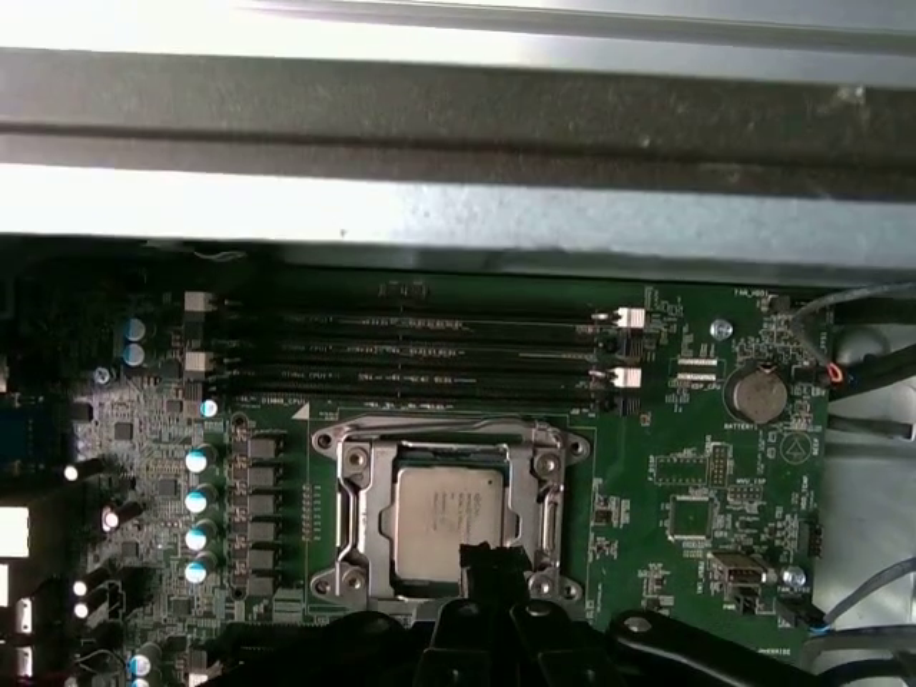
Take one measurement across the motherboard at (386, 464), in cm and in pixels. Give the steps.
Physical size ≈ 28.0 cm
Edges: (66, 478), (824, 446)
Apparent size = √((824 − 66)² + (478 − 446)²) = 759 px
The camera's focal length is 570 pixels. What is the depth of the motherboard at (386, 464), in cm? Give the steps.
Depth = focal length × physical size / apparent size = 570 × 28.0 / 759 = 21.0 cm
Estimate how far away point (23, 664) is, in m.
0.20
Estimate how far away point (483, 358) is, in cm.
20.8
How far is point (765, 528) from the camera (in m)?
0.22
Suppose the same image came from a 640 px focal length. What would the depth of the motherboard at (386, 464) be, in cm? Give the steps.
Depth = focal length × physical size / apparent size = 640 × 28.0 / 759 = 23.6 cm
